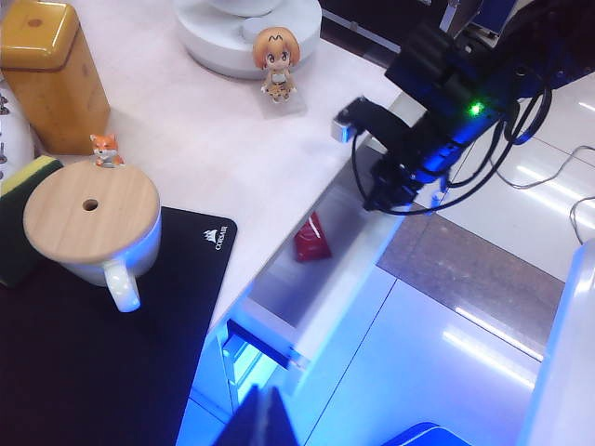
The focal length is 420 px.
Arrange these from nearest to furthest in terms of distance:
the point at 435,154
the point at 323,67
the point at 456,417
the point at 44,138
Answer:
the point at 435,154, the point at 44,138, the point at 323,67, the point at 456,417

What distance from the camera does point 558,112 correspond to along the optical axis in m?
1.787

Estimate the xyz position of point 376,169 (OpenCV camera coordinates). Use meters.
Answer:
(0.079, -0.061, 0.471)

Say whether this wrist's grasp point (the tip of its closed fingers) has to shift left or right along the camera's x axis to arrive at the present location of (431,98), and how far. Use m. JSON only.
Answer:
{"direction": "right", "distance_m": 0.125}

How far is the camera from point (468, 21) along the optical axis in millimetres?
1867

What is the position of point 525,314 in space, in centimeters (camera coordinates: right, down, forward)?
(65.0, 26.7, 125.3)

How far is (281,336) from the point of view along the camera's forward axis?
1.565 feet

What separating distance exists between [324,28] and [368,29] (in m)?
0.269

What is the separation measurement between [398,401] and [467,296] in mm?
389

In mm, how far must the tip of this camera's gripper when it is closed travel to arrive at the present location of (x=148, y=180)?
315

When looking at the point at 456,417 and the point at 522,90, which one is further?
the point at 456,417

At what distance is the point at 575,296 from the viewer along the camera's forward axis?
456 millimetres

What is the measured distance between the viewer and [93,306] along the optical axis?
0.388 m

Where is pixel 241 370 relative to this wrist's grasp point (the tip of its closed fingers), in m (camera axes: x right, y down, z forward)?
(-0.094, 0.196, 0.583)

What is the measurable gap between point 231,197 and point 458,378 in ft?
3.036

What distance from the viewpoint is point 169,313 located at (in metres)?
0.392

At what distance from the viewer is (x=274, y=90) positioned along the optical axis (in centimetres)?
53.0

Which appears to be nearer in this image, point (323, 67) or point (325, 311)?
point (325, 311)

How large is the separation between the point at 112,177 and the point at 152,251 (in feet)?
0.240

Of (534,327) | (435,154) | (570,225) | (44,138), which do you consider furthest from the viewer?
(570,225)

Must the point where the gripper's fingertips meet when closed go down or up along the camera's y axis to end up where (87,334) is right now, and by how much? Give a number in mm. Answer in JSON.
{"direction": "down", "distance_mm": 59}

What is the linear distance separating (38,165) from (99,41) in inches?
11.81

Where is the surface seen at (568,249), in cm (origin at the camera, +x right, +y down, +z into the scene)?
(86.8, 8.4, 140.1)

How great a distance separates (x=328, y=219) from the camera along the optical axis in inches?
21.33

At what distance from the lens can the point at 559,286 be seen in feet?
4.325

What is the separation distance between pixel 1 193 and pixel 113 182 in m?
0.092

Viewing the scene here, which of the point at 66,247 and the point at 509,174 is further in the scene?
the point at 509,174
